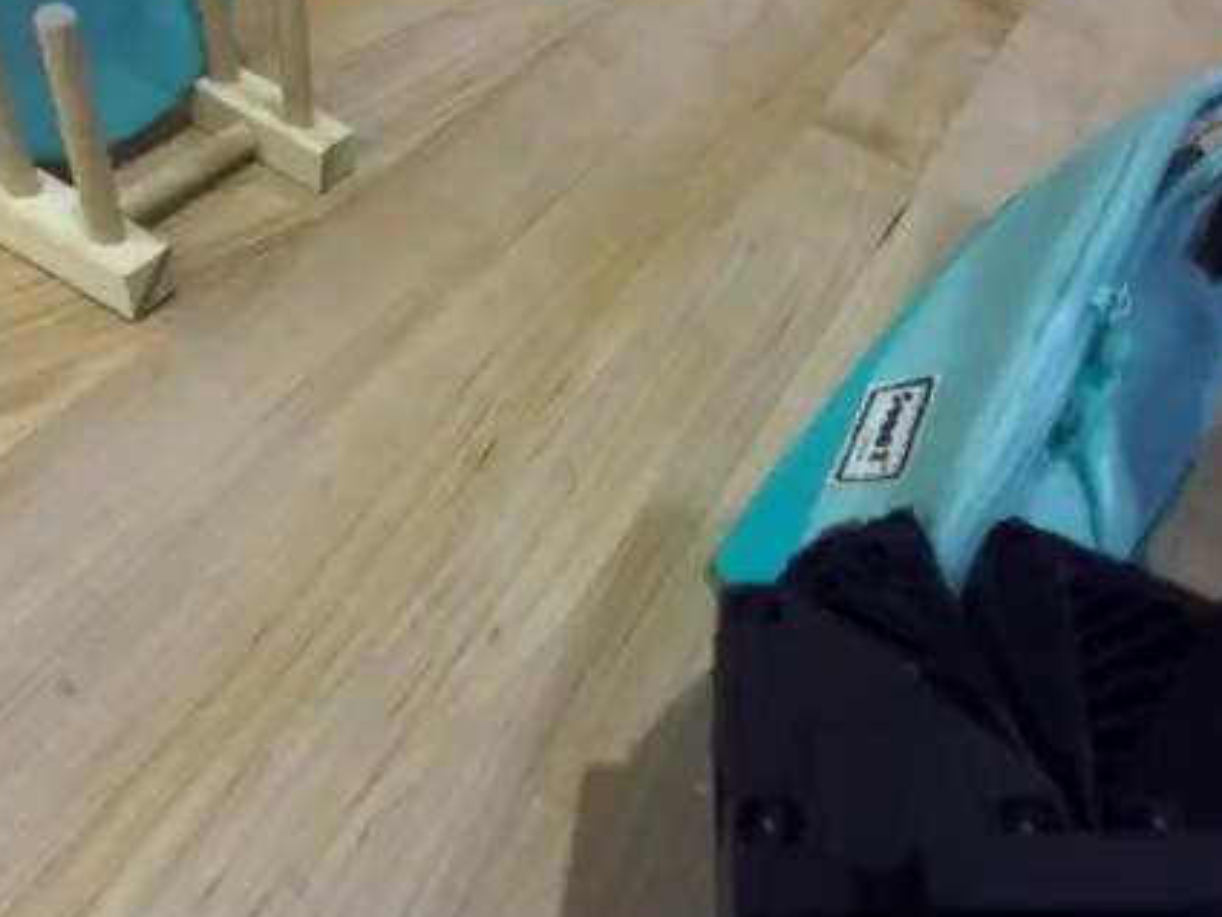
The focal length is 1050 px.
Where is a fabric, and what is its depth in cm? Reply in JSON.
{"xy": [1030, 399], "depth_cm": 19.9}
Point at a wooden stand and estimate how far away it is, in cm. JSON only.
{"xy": [67, 226], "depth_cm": 24.7}
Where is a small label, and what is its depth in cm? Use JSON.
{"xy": [874, 457], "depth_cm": 22.5}
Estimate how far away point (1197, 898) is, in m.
0.089
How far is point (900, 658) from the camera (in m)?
0.144
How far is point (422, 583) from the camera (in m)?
0.235
